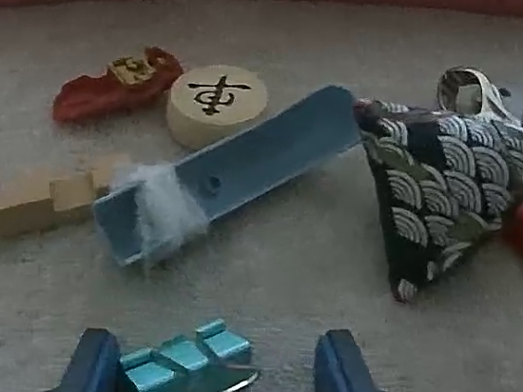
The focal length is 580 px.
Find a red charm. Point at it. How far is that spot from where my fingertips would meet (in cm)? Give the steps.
Where the fingertips would meet: pixel (213, 347), depth ≈ 13.1 cm
Red charm: pixel (130, 82), depth ≈ 16.9 cm
Ahead = object depth − fingertip depth = 16.9 − 13.1 = 3.8 cm
Right of the fingertips ≈ -2.5 cm
Down from the fingertips ≈ -6.8 cm
Total distance = √(ahead² + right² + down²) = √(3.8² + (-2.5)² + (-6.8)²) = 8.2 cm
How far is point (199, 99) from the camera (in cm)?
16.8
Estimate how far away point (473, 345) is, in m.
0.134
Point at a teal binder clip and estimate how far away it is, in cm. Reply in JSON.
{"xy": [183, 374], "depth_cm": 11.6}
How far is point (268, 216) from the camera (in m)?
0.157
